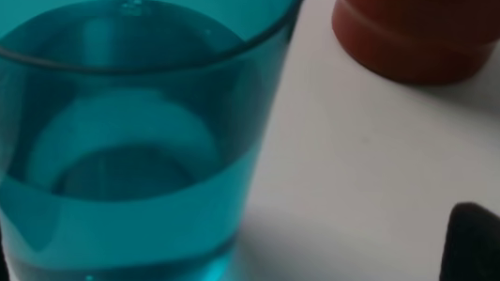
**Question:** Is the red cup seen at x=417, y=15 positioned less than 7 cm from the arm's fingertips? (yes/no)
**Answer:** no

